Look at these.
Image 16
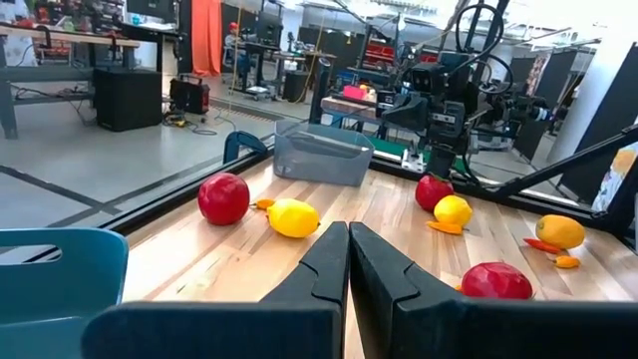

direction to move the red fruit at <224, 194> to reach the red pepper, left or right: right
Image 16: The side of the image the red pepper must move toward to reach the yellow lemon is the left.
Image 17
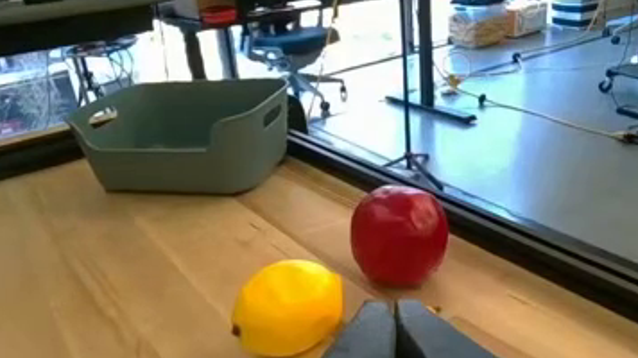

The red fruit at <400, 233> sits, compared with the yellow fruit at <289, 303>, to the right in the photo.
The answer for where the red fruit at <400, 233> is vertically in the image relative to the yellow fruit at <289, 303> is up.
